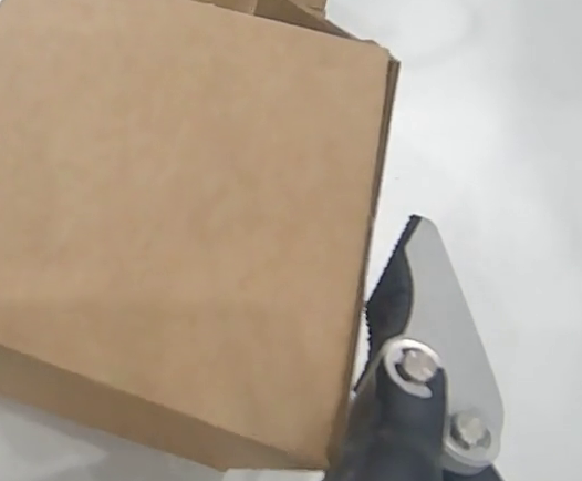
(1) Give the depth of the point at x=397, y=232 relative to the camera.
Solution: about 0.194 m
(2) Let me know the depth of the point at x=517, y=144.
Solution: about 0.225 m
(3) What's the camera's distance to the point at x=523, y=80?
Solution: about 0.242 m
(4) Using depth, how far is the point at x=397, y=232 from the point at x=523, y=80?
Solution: about 0.098 m
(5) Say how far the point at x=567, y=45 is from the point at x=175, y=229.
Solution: about 0.236 m
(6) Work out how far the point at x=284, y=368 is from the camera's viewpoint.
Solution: about 0.084 m
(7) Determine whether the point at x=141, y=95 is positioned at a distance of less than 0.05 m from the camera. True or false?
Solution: false
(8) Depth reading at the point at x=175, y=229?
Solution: about 0.085 m
